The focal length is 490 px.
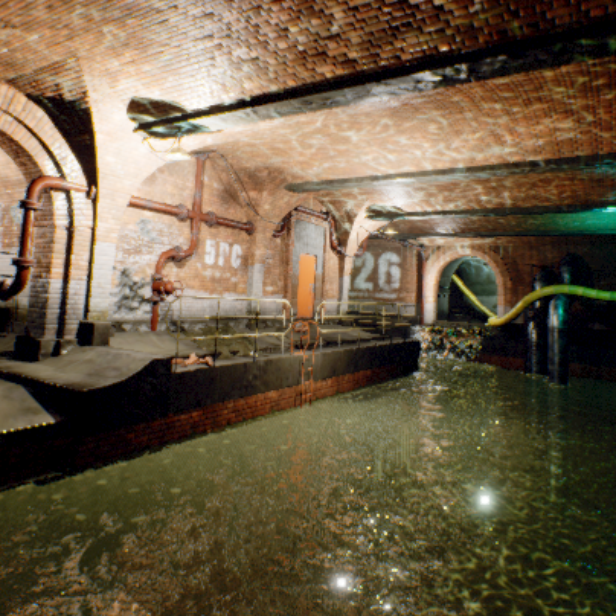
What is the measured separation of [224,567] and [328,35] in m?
9.69

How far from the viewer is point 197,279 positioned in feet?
39.4

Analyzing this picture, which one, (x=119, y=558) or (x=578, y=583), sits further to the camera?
(x=578, y=583)

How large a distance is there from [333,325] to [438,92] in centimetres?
1120

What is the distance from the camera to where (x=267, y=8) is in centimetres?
528

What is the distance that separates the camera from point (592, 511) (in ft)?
58.4

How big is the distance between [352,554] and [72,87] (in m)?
12.0

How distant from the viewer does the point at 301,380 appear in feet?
39.5

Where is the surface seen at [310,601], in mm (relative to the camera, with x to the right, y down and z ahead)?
(27, 5926, 10885)

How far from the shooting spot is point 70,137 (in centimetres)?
871

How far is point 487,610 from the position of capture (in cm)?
1202

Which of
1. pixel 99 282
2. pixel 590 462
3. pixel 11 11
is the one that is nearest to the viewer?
pixel 11 11

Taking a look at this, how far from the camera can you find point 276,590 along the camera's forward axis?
427 inches

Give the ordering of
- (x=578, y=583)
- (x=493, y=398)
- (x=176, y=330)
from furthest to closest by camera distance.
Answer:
(x=493, y=398) → (x=578, y=583) → (x=176, y=330)

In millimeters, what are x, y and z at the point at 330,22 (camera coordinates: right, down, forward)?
(261, -3381, 5382)

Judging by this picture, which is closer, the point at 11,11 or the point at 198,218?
the point at 11,11

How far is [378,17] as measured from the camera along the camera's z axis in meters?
5.20

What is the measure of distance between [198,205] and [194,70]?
5.03 meters

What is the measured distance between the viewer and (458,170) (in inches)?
415

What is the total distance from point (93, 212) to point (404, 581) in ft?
35.6

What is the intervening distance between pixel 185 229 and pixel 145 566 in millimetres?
6794

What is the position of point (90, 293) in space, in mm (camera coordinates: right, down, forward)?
(-4207, -320, 9361)

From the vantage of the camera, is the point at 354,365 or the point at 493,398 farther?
the point at 493,398
